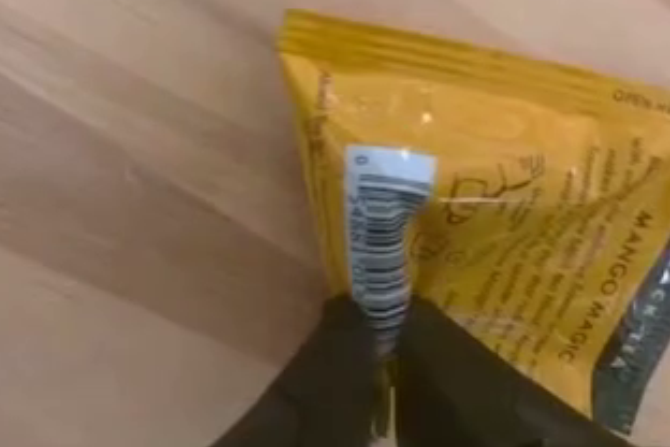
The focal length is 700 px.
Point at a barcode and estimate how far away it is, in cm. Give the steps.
Location: (391, 172)
Edges: (390, 149), (390, 349)
Apparent span = 349 - 149 = 200 px
Actual span: about 2.7 cm
Depth = focal length * actual span / apparent span = 700 * 2.7 / 200 = 9.5 cm
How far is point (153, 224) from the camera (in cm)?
10.2
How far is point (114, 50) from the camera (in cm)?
9.7
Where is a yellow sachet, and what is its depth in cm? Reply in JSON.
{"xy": [525, 183], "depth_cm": 9.3}
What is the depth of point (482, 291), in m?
0.10
